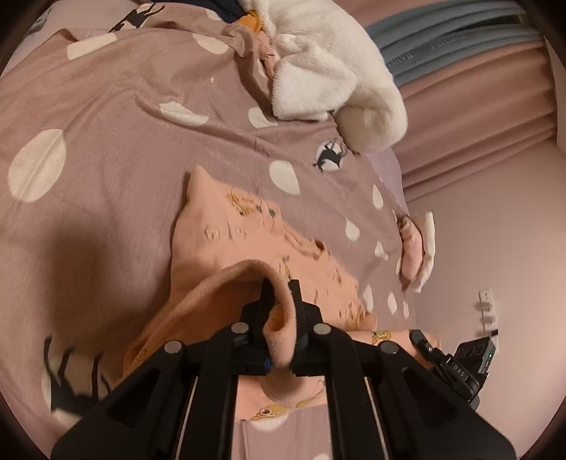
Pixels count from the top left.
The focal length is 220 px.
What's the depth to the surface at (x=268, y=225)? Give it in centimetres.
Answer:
27.1 centimetres
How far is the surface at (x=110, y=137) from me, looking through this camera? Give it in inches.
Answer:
5.5 inches
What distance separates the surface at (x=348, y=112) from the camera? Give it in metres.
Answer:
0.424 metres
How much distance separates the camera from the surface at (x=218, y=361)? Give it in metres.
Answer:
0.061 metres
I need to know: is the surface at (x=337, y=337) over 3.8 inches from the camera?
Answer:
nope
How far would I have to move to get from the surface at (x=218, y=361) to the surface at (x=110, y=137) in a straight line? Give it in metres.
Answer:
0.206 metres
